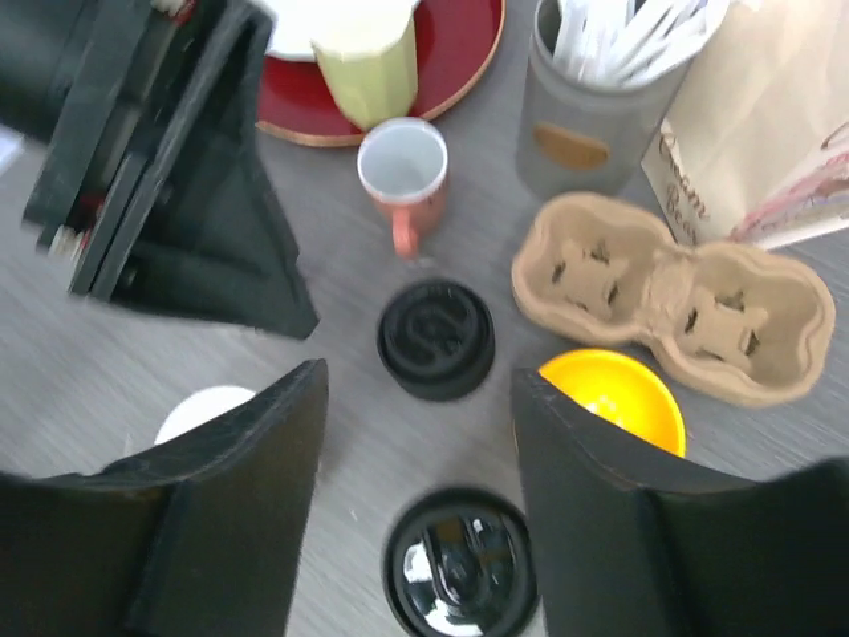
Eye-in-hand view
Does hugging the left side of the frame give more or less clearance from the moulded pulp carrier near x=677, y=293 than hugging the right side?
[1] more [2] less
-> 1
Measured horizontally, which side edge of the photo is a longer distance from the moulded pulp carrier near x=677, y=293: right or left?
[1] left [2] right
-> 1
